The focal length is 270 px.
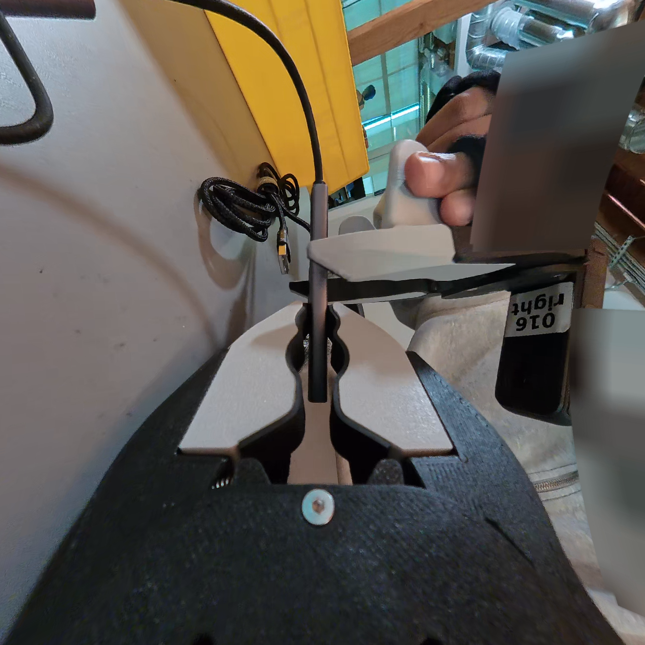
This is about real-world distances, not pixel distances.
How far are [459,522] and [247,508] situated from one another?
1.50 inches

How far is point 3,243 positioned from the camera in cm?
6.0

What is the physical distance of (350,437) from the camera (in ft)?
0.230

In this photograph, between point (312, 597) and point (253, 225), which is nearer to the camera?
point (312, 597)

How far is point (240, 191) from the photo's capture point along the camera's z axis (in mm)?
167

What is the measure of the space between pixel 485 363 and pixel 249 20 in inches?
15.15

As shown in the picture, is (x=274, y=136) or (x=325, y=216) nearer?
(x=325, y=216)

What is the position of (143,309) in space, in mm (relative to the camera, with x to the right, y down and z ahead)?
(-61, -4, 92)

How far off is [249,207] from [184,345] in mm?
94

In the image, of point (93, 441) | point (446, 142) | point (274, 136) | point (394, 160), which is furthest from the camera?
point (274, 136)

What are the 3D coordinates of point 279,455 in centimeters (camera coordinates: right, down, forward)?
(-1.1, 3.5, 7.2)

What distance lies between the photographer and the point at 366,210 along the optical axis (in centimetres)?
289.8

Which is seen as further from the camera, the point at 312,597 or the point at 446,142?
the point at 446,142

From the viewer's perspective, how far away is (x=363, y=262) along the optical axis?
0.105 m

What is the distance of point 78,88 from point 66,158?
0.102 feet

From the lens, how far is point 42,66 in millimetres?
78

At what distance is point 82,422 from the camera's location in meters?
0.067

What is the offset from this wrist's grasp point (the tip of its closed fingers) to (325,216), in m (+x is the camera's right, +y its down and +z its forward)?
(0.003, -0.041, -0.014)

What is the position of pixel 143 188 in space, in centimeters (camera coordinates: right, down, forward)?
(-7.0, -5.2, 10.5)

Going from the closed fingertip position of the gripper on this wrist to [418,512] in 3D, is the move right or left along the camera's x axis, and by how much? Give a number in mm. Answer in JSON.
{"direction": "right", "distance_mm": 19}

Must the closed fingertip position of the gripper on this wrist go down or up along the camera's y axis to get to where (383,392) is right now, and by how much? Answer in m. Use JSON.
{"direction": "down", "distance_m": 0.029}

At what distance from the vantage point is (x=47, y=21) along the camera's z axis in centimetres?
8.3

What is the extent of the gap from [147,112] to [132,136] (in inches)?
0.86

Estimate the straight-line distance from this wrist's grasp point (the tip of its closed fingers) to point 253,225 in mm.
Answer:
66

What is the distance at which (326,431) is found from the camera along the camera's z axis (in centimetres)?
25.6

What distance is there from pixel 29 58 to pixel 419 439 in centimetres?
14.7

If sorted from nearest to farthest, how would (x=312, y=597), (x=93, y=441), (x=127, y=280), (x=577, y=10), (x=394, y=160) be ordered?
(x=312, y=597) → (x=93, y=441) → (x=127, y=280) → (x=394, y=160) → (x=577, y=10)
